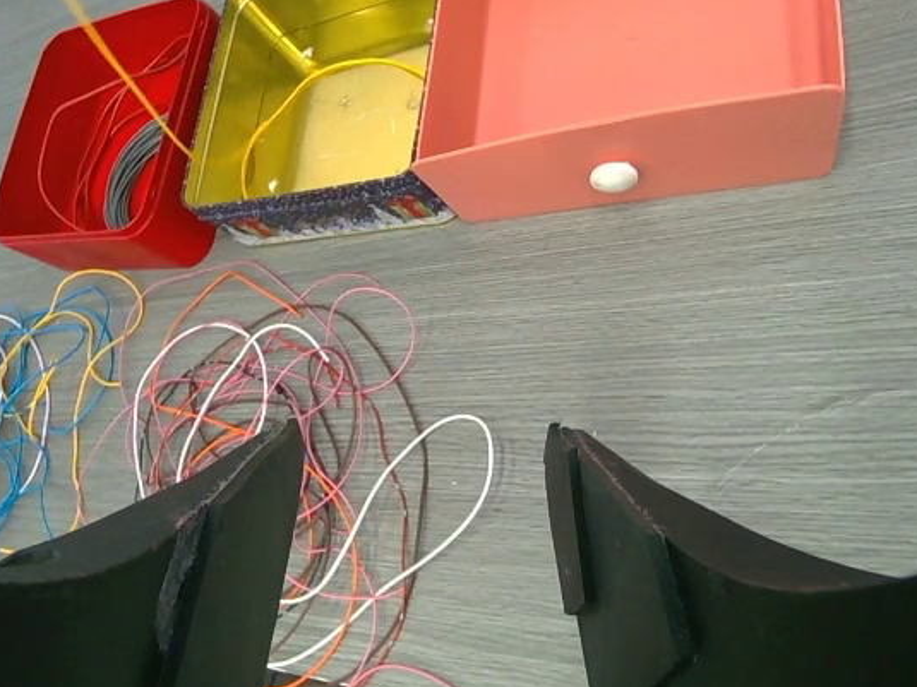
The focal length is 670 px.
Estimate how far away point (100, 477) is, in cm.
46.5
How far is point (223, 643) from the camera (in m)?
0.098
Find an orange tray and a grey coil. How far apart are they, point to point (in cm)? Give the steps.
Orange tray: pixel (686, 71), depth ≈ 34.2 cm
Grey coil: pixel (137, 151), depth ≈ 52.5 cm
Offset in the image plane ≈ 36.4 cm
Depth offset = 52.5 - 34.2 = 18.3 cm
Distance = sqrt(offset in the image plane^2 + depth offset^2) = sqrt(36.4^2 + 18.3^2) = 40.7 cm
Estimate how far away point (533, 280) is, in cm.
35.4
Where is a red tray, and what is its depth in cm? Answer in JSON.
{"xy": [59, 136], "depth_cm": 55.2}
